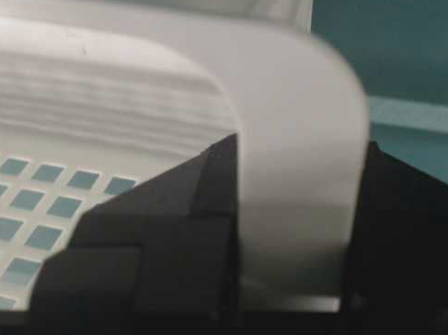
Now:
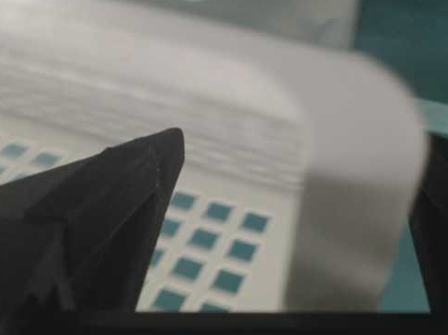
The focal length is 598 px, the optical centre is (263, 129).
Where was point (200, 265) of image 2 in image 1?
hidden
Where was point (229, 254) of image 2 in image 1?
hidden
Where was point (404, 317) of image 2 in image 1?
on the gripper
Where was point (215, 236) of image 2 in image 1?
hidden
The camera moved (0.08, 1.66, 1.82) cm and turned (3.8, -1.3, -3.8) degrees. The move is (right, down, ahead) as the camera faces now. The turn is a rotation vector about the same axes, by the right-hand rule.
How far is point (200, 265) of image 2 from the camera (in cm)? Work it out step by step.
Same point in image 1: hidden, so can't triangulate
Depth by eye ≈ 20.8 cm
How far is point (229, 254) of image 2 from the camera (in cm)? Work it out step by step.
Same point in image 1: hidden, so can't triangulate
Depth by eye ≈ 21.2 cm
